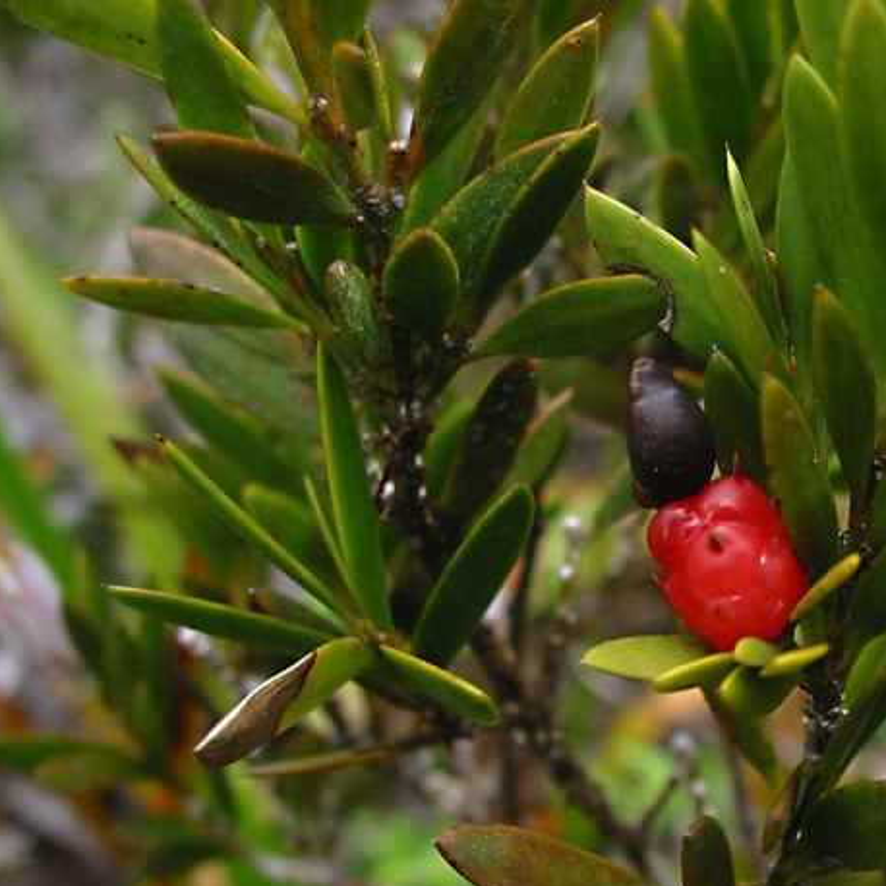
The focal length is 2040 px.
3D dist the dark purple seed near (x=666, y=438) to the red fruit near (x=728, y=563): 6 mm
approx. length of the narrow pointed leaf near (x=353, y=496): 13 mm
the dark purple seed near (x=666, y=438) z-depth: 84 mm
